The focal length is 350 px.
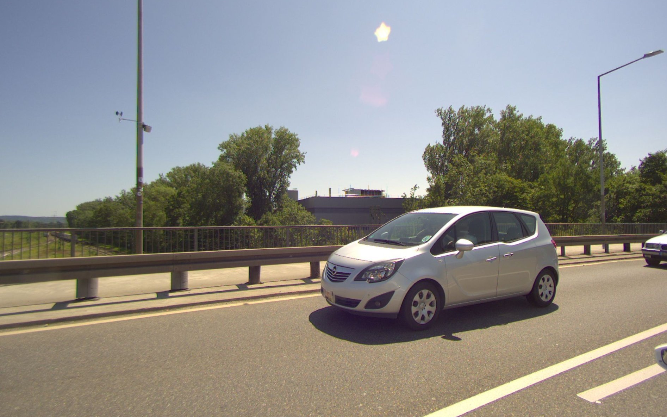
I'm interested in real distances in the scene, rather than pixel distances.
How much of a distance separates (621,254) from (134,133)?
15.5m

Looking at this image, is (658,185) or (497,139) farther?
(497,139)

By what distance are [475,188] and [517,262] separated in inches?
1888

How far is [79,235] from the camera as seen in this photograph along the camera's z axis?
752cm

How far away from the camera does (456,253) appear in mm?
4742

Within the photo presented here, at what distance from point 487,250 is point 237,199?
259 feet

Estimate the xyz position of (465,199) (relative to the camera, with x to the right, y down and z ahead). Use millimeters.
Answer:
(19160, -1169, 50179)

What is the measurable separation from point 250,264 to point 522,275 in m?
4.71

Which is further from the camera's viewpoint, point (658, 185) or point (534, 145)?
point (534, 145)

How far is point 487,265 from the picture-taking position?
16.4 feet

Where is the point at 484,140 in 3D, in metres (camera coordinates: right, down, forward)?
(30.40, -13.18, 69.72)

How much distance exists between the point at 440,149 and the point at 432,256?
7990cm

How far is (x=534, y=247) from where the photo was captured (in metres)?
5.43

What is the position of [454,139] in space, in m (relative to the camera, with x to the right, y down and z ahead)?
(25.34, -13.69, 72.21)

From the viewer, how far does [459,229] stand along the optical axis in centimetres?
486

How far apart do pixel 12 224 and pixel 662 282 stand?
13507mm

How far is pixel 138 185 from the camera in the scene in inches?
330

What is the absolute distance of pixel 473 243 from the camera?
488 cm

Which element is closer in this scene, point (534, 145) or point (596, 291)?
point (596, 291)

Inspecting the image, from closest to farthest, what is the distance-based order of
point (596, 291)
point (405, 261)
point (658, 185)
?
1. point (405, 261)
2. point (596, 291)
3. point (658, 185)

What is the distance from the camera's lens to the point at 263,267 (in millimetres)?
8277

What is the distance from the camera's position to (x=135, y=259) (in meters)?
5.52

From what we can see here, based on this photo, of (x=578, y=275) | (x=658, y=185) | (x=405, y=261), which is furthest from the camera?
(x=658, y=185)
